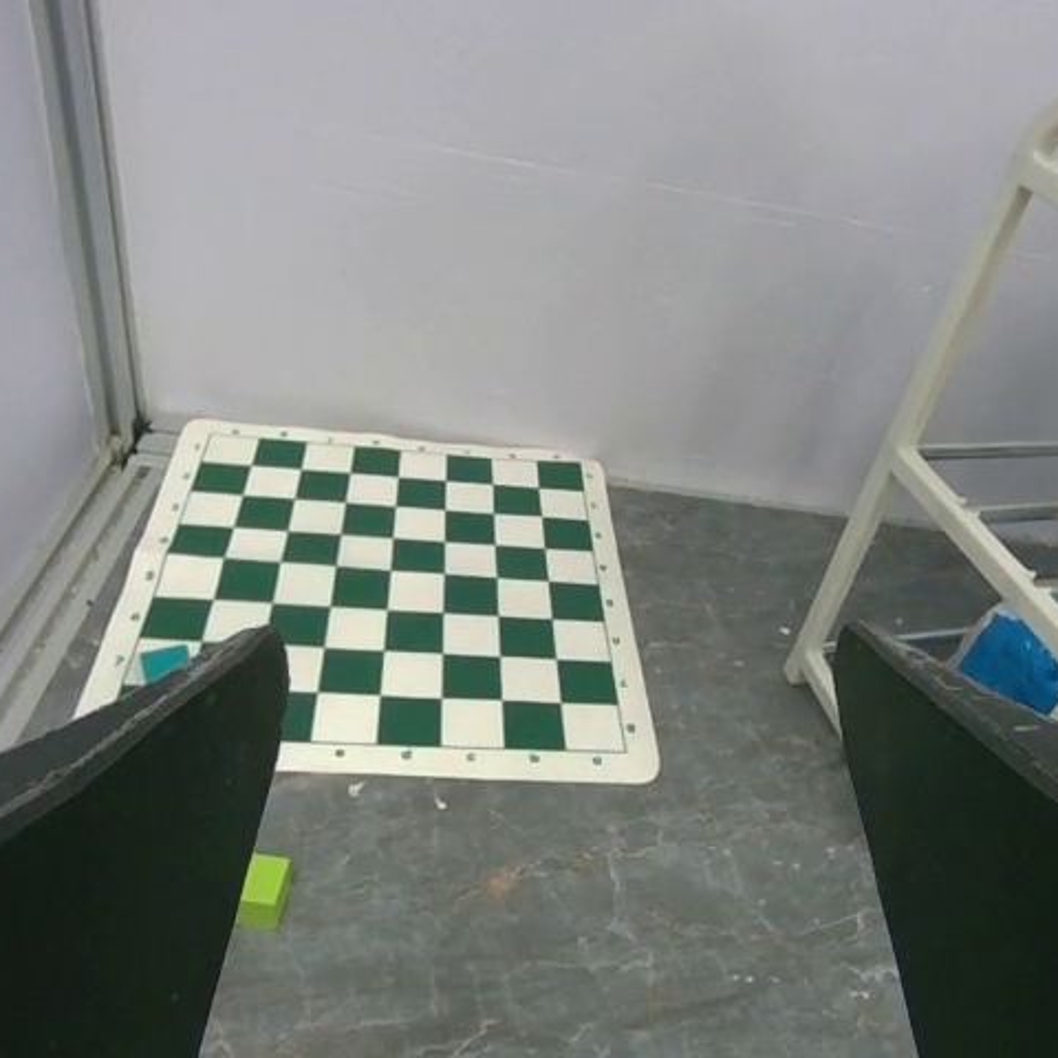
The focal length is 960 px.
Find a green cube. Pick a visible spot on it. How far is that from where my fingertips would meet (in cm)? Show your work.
Where the fingertips would meet: at (560, 651), depth ~ 14.9 cm
Green cube: at (274, 882), depth ~ 45.1 cm
Ahead = object depth - fingertip depth = 45.1 - 14.9 = 30.2 cm
Right of the fingertips ~ -14.0 cm
Down from the fingertips ~ 14.7 cm
Total distance = sqrt(ahead**2 + right**2 + down**2) = sqrt(30.2**2 + (-14.0)**2 + 14.7**2) = 36.4 cm
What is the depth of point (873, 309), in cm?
73.4
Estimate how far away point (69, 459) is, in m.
0.708
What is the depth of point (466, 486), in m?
0.750
